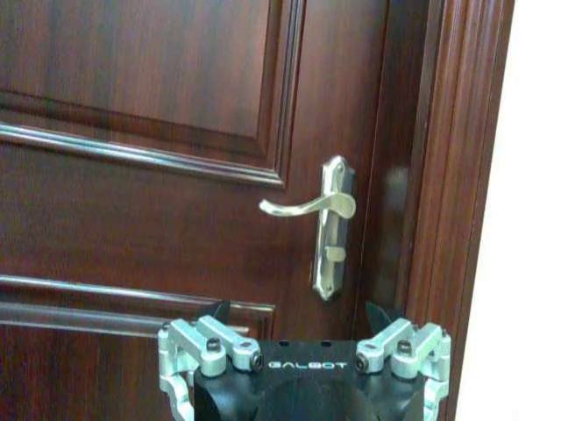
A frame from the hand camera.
So how far is the spot at pixel (444, 45) from the dark door near (141, 176) in m?
Answer:
Approx. 0.365 metres.
So how far is the spot at pixel (135, 68) from the spot at pixel (541, 344) in m?
Answer:
Approx. 0.550 metres.
So how far is the spot at pixel (499, 334) from the spot at pixel (297, 234) in m?
Answer:
Approx. 0.254 metres.
So how far is the spot at pixel (462, 77) from the spot at pixel (381, 28) in m?
Answer:
Approx. 0.138 metres.
So is the dark door near (141, 176) further from the camera than 0.3 metres, would you say? Reply YES or NO.
Answer:
YES.
